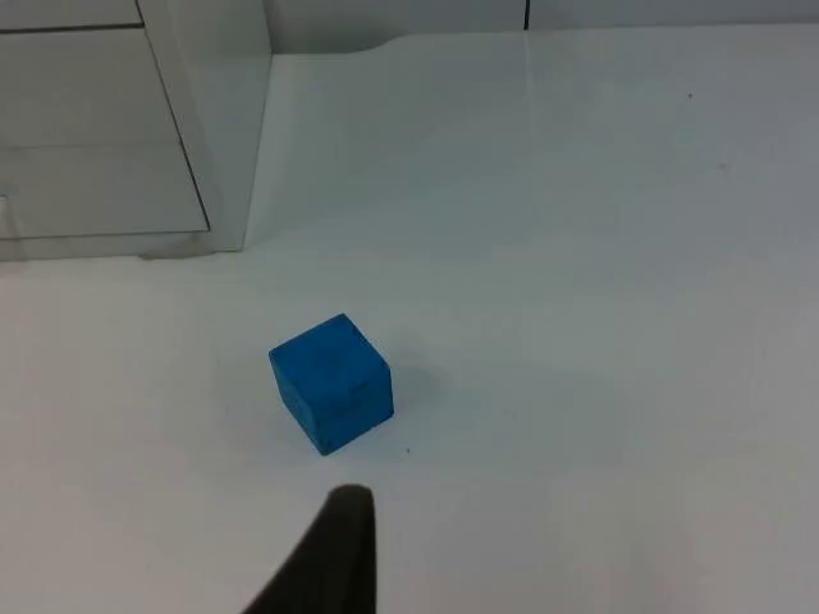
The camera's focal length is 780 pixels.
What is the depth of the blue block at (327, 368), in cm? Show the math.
Actual size ≈ 6.7 cm
Endpoints: (305, 332), (365, 431)
Size in pixels = √((365 − 305)² + (431 − 332)²) = 116 px
Depth = focal length × actual size / size in pixels = 780 × 6.7 / 116 = 45.1 cm
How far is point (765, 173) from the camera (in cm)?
58.2
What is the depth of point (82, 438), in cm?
45.9
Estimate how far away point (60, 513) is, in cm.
42.9
